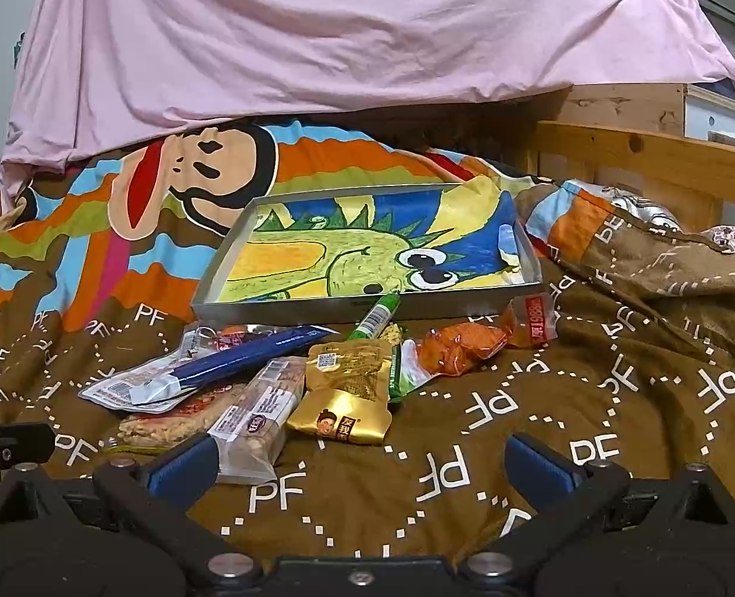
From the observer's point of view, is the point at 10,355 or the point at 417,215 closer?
the point at 10,355

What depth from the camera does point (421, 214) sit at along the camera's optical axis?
594 mm

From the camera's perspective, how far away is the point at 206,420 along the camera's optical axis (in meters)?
0.262

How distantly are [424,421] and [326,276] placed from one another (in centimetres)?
27.0

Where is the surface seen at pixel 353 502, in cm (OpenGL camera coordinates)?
(-0.7, -10.7, -21.5)

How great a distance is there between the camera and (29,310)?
1.392 feet

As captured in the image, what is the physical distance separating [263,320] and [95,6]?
0.998m

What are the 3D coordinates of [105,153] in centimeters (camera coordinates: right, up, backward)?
(-52.0, 30.0, -74.0)

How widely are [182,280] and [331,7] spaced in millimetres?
549

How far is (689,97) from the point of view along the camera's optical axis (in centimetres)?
38.3

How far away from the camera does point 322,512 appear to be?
0.684ft

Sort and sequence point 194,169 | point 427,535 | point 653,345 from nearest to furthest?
point 427,535 < point 653,345 < point 194,169

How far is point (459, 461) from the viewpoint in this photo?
22.3 centimetres

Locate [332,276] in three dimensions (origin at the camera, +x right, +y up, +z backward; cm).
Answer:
(-3.9, 2.5, -49.8)

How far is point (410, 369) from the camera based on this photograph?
33.7 cm

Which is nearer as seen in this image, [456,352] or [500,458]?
[500,458]

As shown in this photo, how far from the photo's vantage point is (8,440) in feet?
0.400

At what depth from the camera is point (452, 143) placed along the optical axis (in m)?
0.885

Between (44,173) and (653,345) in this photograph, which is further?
(44,173)

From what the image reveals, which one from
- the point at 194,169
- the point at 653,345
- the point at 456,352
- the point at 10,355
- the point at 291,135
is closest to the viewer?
the point at 653,345

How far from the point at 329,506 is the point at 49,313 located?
410mm

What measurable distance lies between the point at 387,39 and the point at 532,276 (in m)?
0.504

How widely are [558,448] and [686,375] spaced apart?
9.1 cm
